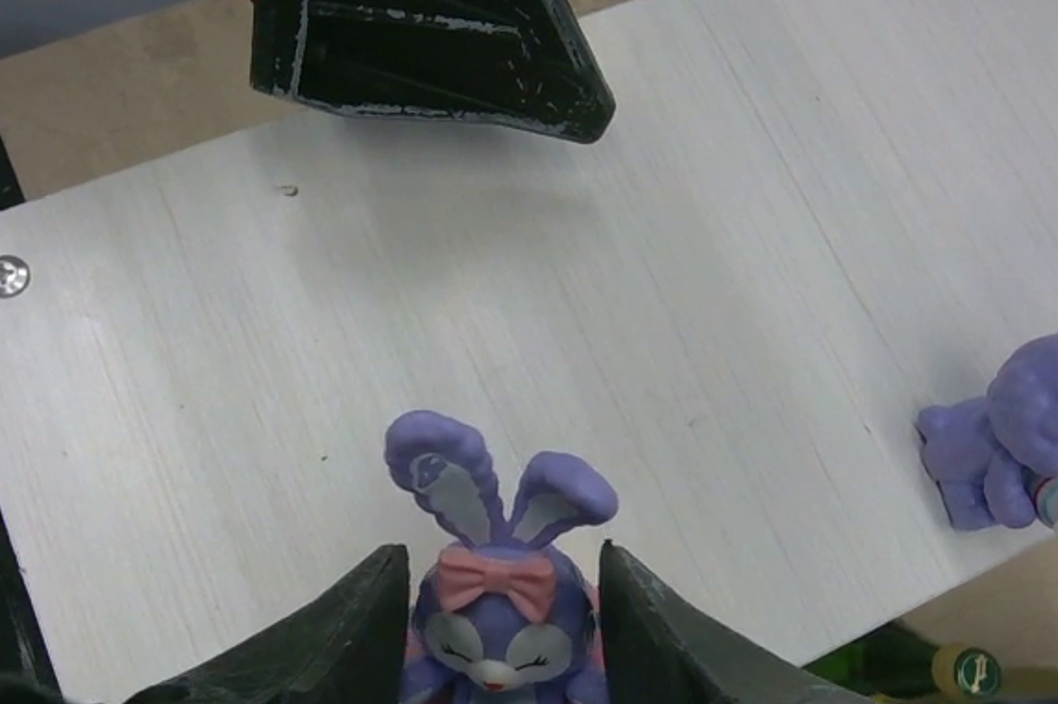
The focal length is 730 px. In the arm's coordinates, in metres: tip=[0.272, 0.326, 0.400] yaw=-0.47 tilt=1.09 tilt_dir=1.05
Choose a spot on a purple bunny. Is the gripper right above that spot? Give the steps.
Purple bunny: at (504, 623)
Going straight down, the gripper lands at: (498, 538)
Gap right in the image: about -0.001 m
Gap up in the image: about -0.016 m
Image right, in the arm's axes = (cos(yaw), sin(yaw)) = (cos(-0.47), sin(-0.47)) = (0.892, -0.453)
Image up, in the arm's axes = (-sin(yaw), cos(yaw)) = (0.453, 0.892)
Move = gap right * image right + gap up * image up = -0.001 * (0.892, -0.453) + (-0.016) * (0.453, 0.892) = (-0.008, -0.014) m
New position = tip + move = (0.272, 0.326) + (-0.008, -0.014) = (0.264, 0.312) m
Length of the move = sqrt((-0.008)^2 + (-0.014)^2) = 0.016 m
Lined up (within 0.02 m)? 0.016 < 0.02, so yes
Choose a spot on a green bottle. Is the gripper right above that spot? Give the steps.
Green bottle: at (890, 662)
Going straight down, the gripper lands at: (498, 538)
Gap right in the image: about 0.237 m
Gap up in the image: about -0.043 m
Image right, in the arm's axes = (cos(yaw), sin(yaw)) = (cos(-0.47), sin(-0.47)) = (0.892, -0.453)
Image up, in the arm's axes = (-sin(yaw), cos(yaw)) = (0.453, 0.892)
Move = gap right * image right + gap up * image up = 0.237 * (0.892, -0.453) + (-0.043) * (0.453, 0.892) = (0.192, -0.146) m
New position = tip + move = (0.272, 0.326) + (0.192, -0.146) = (0.464, 0.180) m
Length of the move = sqrt(0.192^2 + (-0.146)^2) = 0.241 m
Lined up (within 0.02 m)? 0.241 >= 0.02, so no
